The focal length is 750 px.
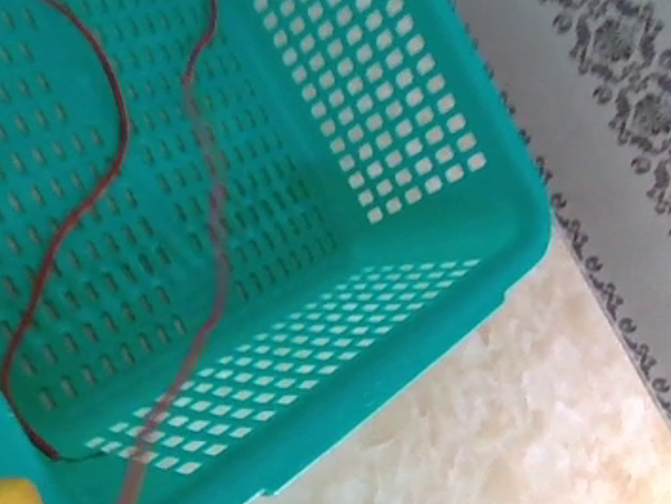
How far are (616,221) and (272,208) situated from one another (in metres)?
0.310

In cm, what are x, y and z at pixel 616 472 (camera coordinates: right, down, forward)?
(19.0, 14.9, 48.9)

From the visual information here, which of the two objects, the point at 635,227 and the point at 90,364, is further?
the point at 635,227

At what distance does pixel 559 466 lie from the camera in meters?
0.459

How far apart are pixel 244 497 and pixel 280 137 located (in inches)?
8.64

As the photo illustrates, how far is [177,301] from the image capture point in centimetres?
34.4

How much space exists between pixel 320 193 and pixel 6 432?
0.233 m

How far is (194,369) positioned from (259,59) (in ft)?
0.567

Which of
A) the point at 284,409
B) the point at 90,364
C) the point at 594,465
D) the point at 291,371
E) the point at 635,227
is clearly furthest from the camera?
the point at 635,227

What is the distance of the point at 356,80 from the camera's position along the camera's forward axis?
0.383 m

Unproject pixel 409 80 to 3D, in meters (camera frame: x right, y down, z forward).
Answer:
(0.037, -0.084, 0.366)

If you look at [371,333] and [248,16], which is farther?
[248,16]

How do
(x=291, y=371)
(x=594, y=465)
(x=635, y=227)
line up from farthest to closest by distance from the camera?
(x=635, y=227)
(x=594, y=465)
(x=291, y=371)

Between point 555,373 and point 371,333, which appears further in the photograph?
point 555,373

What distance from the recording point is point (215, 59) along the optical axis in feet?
1.292

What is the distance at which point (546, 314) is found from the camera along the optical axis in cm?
49.2

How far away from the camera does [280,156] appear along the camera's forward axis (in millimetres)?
399

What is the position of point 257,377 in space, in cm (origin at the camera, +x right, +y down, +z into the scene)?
(-3.0, 4.9, 29.8)

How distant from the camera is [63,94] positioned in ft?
1.123

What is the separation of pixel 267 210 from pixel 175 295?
0.227 feet

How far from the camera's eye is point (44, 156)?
32.9 cm

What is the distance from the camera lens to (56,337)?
311mm

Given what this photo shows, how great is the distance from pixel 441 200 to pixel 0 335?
20.5cm
